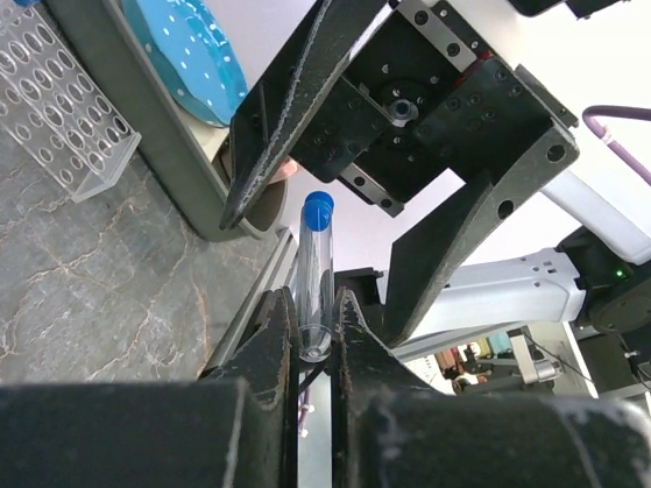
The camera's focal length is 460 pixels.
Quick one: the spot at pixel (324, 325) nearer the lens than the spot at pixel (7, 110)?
Yes.
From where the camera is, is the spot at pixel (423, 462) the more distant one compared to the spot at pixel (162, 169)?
No.
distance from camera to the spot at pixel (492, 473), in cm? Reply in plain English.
The estimated depth of the spot at pixel (492, 473) from the camera is 3.1cm.
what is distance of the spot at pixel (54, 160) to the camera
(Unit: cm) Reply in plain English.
The spot at pixel (54, 160) has a depth from the camera of 32.0cm.
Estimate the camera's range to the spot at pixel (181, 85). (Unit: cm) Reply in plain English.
Seen from the camera, the spot at pixel (181, 85) lies at a depth of 44.0cm.
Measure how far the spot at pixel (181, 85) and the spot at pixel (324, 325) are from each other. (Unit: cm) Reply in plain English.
The 3D distance between the spot at pixel (181, 85) and the spot at pixel (324, 325) comes to 38.1cm.
